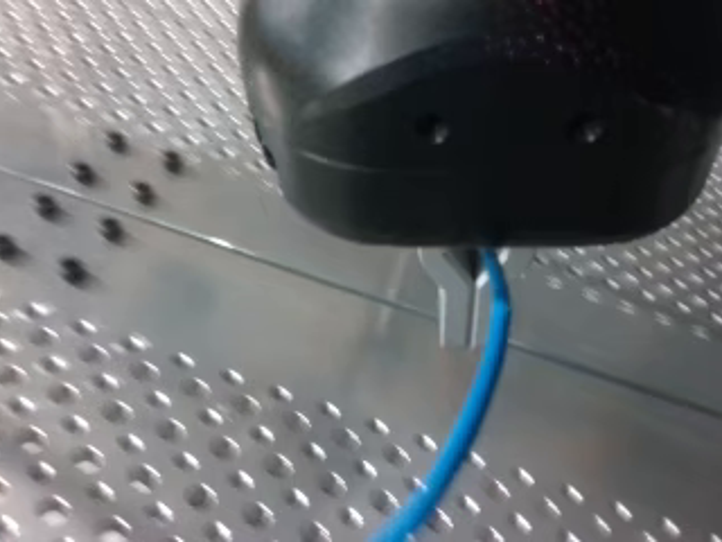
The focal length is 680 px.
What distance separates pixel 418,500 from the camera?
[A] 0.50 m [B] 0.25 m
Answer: B
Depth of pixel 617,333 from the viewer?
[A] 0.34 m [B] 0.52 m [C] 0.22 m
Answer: A
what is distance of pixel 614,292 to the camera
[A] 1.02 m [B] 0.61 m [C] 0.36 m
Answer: C
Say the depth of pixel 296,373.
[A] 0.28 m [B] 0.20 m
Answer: A
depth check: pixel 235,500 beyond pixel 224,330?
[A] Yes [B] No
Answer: B
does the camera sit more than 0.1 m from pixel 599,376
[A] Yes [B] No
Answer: A
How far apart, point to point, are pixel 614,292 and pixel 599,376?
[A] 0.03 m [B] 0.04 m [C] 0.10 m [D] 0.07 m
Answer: D
